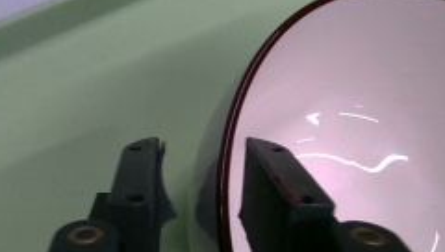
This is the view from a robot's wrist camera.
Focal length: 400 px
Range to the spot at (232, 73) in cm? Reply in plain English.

The spot at (232, 73) appears at a camera distance of 16.3 cm.

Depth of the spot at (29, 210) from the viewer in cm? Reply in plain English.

From the viewpoint of this photo, the spot at (29, 210) is 11.9 cm away.

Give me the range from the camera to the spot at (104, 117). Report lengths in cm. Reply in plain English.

The range from the camera to the spot at (104, 117) is 13.8 cm.

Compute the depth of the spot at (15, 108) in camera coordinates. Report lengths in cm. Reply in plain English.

Along the camera's viewing axis, the spot at (15, 108) is 12.6 cm out.

